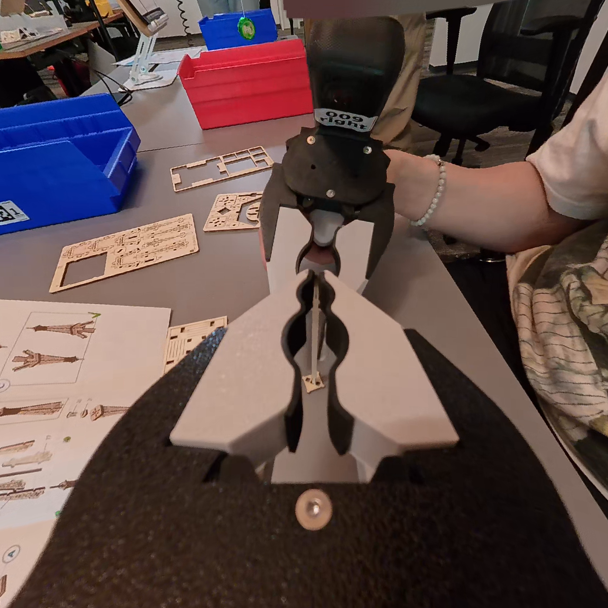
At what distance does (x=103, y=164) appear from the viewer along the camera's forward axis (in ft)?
1.839

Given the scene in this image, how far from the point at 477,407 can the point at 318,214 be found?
0.187 metres

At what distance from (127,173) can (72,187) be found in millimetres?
87

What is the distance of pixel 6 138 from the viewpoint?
51.2 centimetres

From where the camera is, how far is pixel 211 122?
641mm

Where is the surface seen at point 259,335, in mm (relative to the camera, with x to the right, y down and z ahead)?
(-14, 10, 95)

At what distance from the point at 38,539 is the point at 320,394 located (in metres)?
0.191

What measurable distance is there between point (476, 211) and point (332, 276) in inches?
10.35

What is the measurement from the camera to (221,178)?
0.486 m

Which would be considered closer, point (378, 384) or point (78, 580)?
point (78, 580)

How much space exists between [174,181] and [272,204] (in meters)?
0.364

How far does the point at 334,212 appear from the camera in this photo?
22.6cm

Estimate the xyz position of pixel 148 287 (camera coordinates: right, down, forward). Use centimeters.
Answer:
(-17.1, -1.8, 33.5)

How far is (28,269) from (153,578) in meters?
0.470

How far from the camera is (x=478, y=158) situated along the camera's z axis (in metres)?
1.853

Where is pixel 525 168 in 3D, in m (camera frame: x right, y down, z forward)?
(0.237, -0.145, 0.310)

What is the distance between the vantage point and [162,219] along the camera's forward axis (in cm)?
42.6

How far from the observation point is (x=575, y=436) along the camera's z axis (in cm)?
21.7

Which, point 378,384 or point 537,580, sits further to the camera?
point 378,384

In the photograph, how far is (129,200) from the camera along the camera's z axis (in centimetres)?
47.3
